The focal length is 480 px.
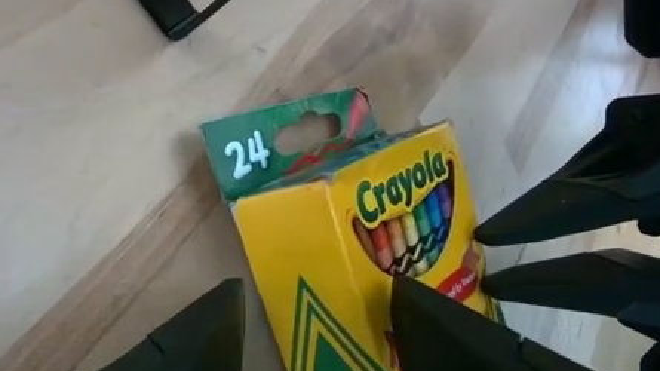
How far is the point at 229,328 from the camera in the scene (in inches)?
3.26

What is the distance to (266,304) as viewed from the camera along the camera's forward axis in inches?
4.29

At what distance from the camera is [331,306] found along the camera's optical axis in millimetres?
101

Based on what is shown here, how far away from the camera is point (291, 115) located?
0.418 ft

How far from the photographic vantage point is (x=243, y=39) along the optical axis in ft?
0.410

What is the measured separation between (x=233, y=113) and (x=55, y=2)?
1.79 inches

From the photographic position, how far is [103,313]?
0.301 feet

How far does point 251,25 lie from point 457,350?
0.094 m

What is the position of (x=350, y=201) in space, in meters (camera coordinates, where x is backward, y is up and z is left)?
(-0.102, -0.003, -0.004)

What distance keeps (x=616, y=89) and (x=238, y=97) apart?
11.02 inches

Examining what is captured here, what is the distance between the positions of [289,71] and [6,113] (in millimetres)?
73

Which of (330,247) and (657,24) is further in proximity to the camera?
(657,24)

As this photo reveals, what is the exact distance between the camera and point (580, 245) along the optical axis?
249 millimetres

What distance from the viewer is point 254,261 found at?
107mm

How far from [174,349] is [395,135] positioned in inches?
3.67

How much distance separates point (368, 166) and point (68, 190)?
0.063m

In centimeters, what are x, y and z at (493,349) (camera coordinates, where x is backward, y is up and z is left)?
(-7.3, -2.5, -2.4)

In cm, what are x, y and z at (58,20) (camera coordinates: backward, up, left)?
(-9.3, 3.4, 5.5)

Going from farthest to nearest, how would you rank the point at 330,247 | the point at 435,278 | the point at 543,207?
1. the point at 543,207
2. the point at 435,278
3. the point at 330,247

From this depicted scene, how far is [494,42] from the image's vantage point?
21.8 centimetres

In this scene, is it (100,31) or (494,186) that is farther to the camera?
(494,186)

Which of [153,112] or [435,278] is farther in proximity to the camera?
[435,278]

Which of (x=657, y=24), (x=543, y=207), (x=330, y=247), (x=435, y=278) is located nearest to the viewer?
(x=330, y=247)
